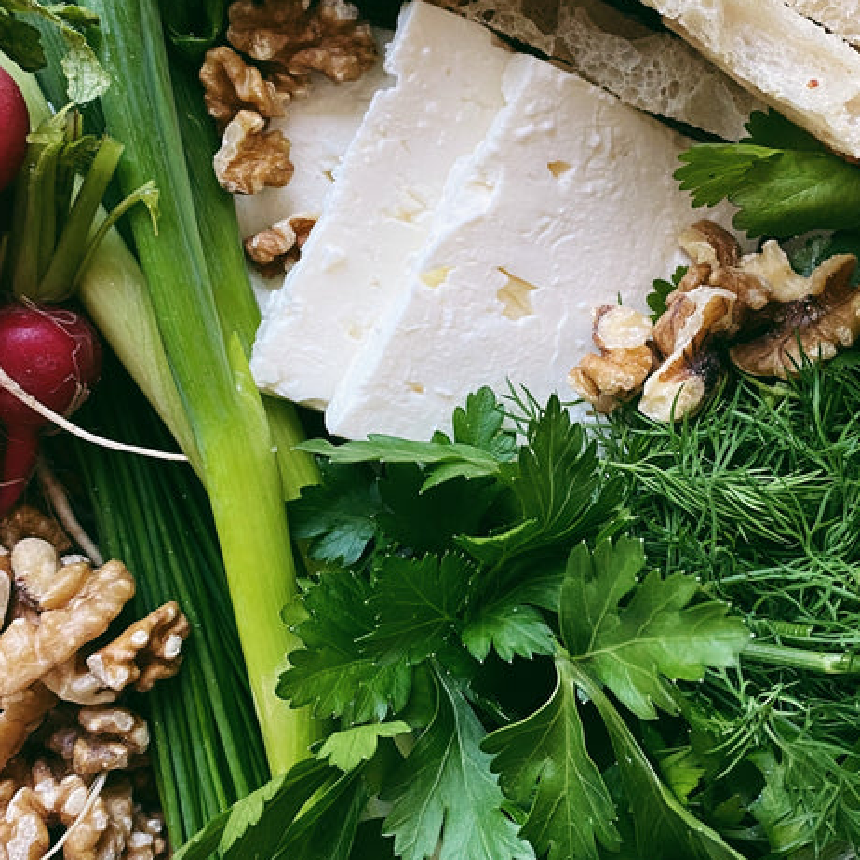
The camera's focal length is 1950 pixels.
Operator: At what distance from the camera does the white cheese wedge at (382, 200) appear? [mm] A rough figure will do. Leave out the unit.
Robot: 361
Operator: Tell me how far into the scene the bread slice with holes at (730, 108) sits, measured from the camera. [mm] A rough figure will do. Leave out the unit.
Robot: 368
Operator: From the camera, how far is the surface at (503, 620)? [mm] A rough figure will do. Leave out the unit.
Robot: 323
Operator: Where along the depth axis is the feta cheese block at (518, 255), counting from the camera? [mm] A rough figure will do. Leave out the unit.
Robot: 358
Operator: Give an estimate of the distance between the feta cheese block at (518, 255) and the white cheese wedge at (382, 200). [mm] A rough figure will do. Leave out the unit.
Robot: 28
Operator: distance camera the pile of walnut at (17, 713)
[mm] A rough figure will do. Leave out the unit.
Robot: 349
